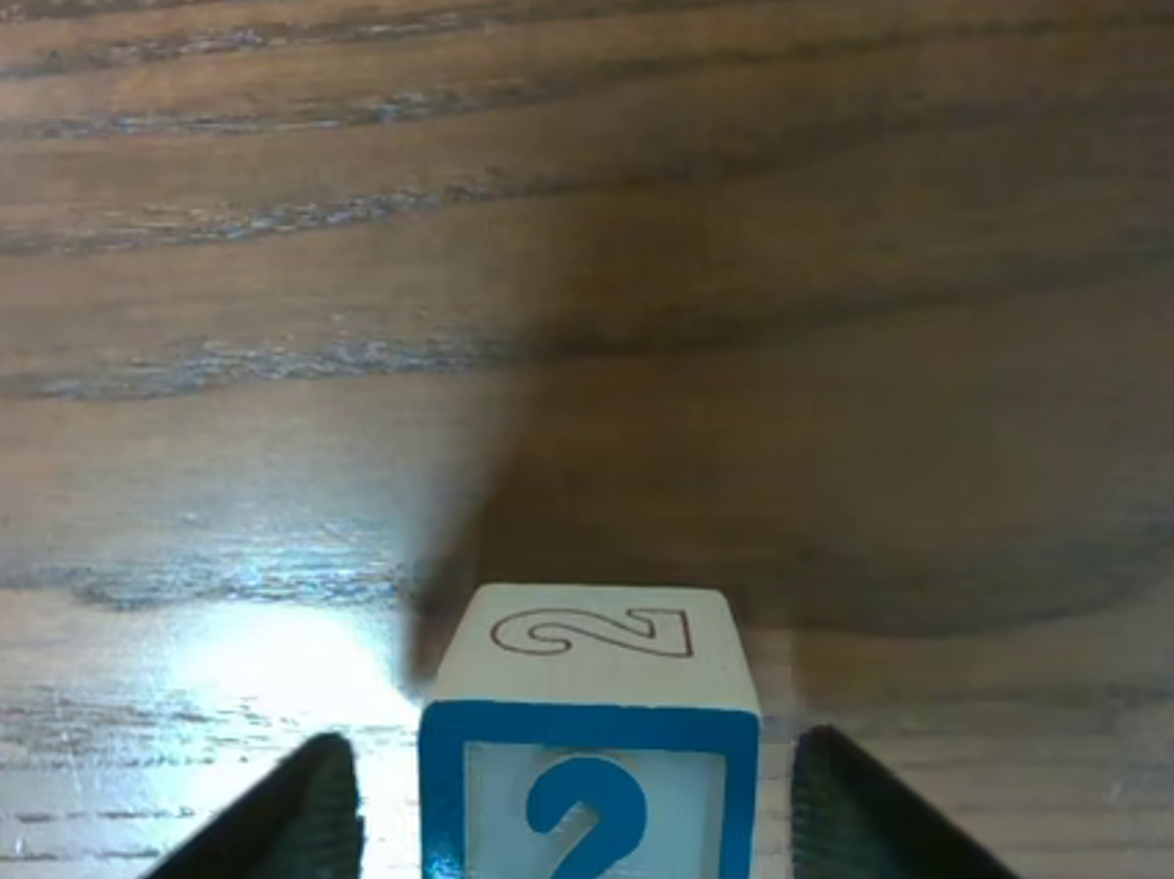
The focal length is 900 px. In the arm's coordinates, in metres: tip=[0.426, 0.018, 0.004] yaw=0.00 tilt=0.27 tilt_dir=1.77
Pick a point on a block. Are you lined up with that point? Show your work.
Block: at (591, 715)
Going straight down, the gripper lands at: (560, 801)
Gap right in the picture ≈ 0.003 m
Gap up in the picture ≈ 0.018 m
Picture right, in the arm's axes = (cos(yaw), sin(yaw)) = (cos(0.00), sin(0.00)) = (1.000, 0.000)
Picture up, in the arm's axes = (-sin(yaw), cos(yaw)) = (0.000, 1.000)
Move = gap right × picture right + gap up × picture up = 0.003 × (1.000, 0.000) + 0.018 × (0.000, 1.000) = (0.003, 0.018) m
Goal = tip + move = (0.426, 0.018) + (0.003, 0.018) = (0.429, 0.036) m
Distance to move = √(0.003² + 0.018²) = 0.018 m
Lined up (within 0.02 m)? 0.018 < 0.02, so yes
